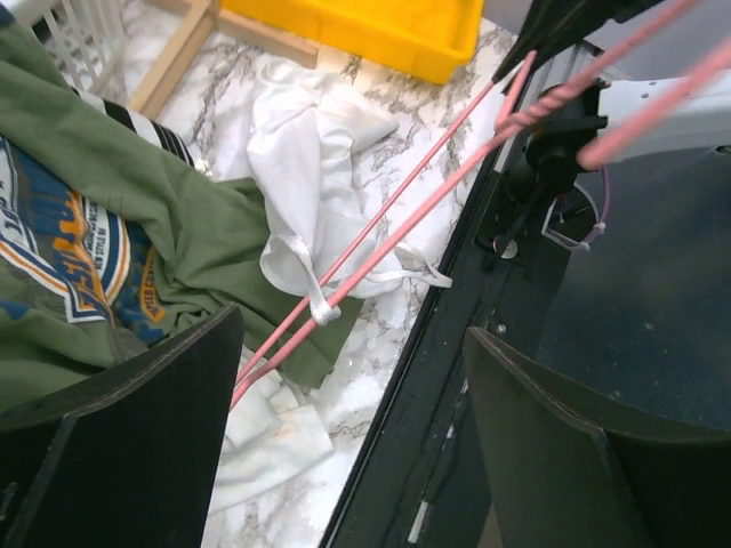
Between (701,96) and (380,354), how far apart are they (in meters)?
0.357

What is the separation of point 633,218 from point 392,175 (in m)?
0.324

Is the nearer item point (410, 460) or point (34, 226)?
point (34, 226)

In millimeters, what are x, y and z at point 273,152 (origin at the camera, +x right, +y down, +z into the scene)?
(-90, -121, 424)

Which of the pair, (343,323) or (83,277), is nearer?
(83,277)

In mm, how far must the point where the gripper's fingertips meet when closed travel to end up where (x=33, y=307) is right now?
205

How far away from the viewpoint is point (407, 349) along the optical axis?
0.457 metres

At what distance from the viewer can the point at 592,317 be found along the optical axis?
0.512m

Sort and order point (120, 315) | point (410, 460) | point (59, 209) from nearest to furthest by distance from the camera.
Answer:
1. point (59, 209)
2. point (120, 315)
3. point (410, 460)

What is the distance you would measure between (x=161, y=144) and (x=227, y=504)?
1.079 ft

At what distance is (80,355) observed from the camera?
258 mm

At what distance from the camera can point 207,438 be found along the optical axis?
0.116m

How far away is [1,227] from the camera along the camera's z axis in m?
0.268

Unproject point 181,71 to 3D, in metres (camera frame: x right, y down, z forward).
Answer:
(-0.210, -0.234, 0.497)

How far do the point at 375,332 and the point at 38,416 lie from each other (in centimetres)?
38.8

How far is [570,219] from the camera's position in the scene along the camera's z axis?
1.822ft

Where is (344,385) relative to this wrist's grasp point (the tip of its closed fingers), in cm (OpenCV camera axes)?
(-1.7, 8.3, 28.1)

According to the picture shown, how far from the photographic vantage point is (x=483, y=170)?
0.554 metres

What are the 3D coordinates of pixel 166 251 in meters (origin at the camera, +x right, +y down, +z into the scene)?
(-0.170, -0.023, 0.375)

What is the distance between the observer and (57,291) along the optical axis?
0.264 metres

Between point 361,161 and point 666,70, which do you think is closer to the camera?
point 361,161

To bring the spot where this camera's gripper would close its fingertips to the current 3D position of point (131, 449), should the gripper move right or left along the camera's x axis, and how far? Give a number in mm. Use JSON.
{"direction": "left", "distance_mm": 37}

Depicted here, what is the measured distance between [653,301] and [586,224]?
0.123 m

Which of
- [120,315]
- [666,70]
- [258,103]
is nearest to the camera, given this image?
[120,315]

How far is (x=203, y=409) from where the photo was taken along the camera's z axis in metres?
0.114

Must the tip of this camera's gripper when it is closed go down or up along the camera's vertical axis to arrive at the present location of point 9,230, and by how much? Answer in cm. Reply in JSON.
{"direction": "up", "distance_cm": 4.9}

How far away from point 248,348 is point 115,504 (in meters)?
0.326
